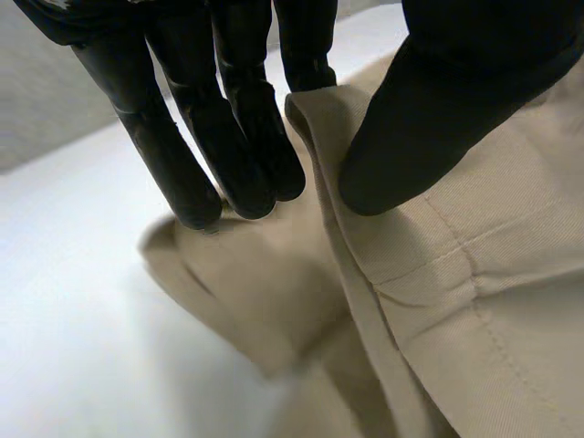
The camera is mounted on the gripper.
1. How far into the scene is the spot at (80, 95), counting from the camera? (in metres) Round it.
0.63 metres.
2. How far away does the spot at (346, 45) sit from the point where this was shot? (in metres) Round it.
0.80 metres.
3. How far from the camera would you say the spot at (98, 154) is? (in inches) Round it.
24 inches.
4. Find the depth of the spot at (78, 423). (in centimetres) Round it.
30 centimetres.
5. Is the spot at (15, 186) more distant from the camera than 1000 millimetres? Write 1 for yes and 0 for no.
0
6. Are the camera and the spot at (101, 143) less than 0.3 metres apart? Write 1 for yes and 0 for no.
0
